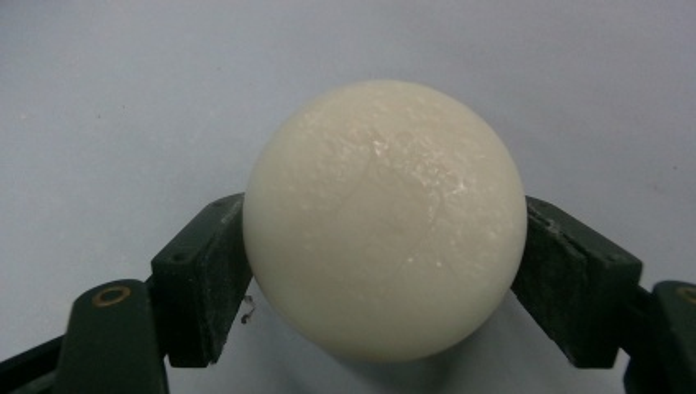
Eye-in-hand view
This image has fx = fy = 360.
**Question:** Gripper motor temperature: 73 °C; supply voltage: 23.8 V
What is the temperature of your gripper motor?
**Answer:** It is 73 °C.

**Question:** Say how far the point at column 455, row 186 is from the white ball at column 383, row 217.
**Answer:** 0.5in

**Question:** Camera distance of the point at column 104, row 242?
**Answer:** 4.5in

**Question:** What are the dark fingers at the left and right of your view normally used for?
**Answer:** They are used to grip and hold objects.

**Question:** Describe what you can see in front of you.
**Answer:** A cream-white ball with a slightly rough, shiny top sits between the two dark fingers of my gripper. Beneath it is a plain, pale grey surface with a few small specks on it.

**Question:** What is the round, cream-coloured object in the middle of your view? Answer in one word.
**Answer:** Ball

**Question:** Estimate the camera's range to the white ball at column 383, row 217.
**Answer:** 2.5in

